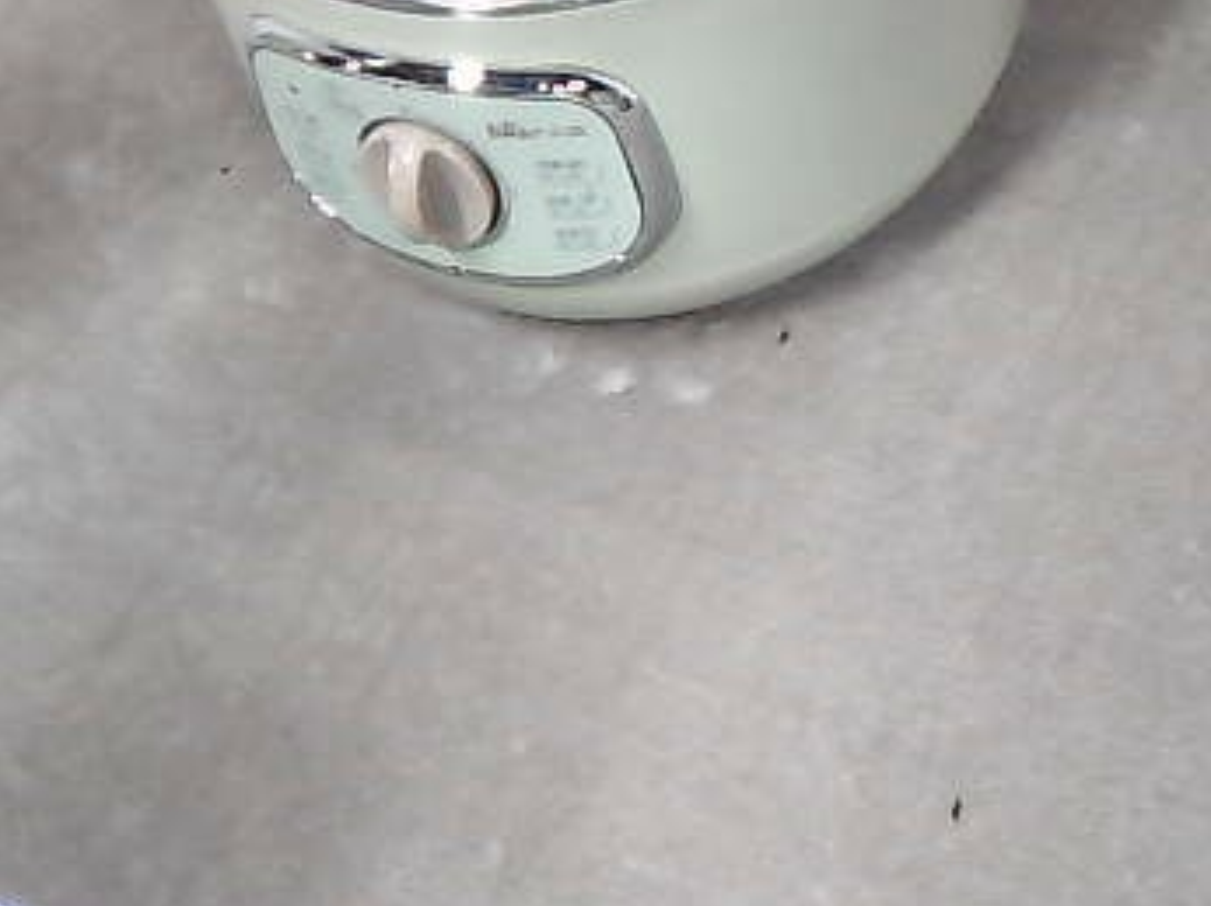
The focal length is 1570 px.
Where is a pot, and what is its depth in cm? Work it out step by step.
Pixel: (736, 141)
Opposite edges: (257, 89), (995, 89)
Size in pixels = 995 - 257 = 738 px
True size ≈ 21.3 cm
Distance = focal length * true size / size in pixels = 1570 * 21.3 / 738 = 45.3 cm
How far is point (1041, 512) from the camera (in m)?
0.448
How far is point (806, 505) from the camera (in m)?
0.461
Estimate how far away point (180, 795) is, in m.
0.452
